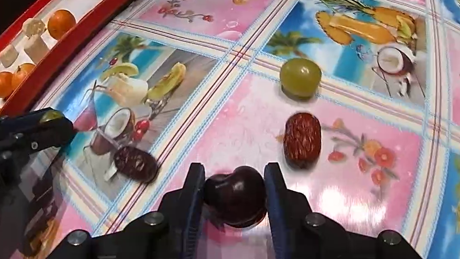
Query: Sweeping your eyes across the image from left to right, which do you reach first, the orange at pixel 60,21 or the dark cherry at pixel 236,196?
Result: the orange
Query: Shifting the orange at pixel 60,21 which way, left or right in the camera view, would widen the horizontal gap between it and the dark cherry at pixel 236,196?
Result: left
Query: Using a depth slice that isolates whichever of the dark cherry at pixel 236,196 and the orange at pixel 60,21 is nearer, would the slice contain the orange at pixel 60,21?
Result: no
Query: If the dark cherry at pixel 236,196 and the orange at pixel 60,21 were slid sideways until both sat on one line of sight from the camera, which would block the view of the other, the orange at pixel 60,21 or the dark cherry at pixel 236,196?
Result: the dark cherry
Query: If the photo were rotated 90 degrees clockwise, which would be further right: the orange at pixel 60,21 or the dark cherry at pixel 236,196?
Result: the orange
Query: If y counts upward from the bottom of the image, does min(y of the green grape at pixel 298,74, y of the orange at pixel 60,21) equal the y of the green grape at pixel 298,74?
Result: yes
